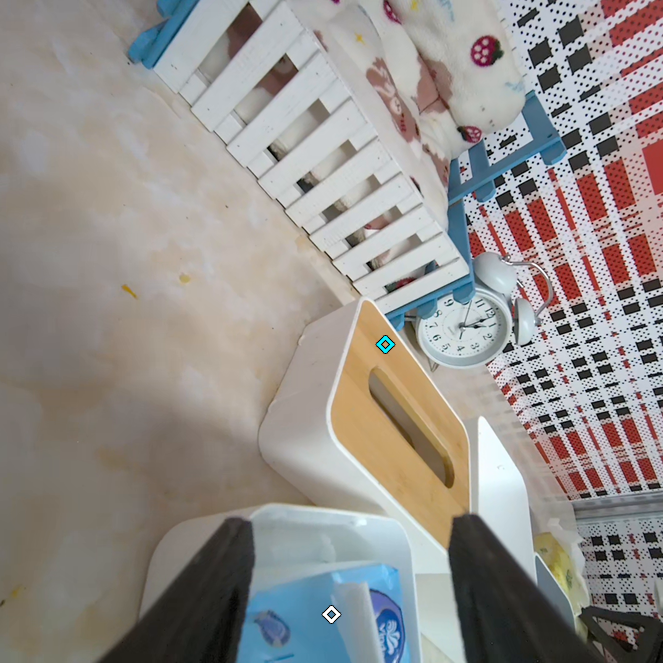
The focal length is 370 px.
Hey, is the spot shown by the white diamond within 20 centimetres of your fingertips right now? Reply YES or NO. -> YES
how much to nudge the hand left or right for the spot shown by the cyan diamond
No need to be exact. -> 3 centimetres right
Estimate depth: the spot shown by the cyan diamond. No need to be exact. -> 28 centimetres
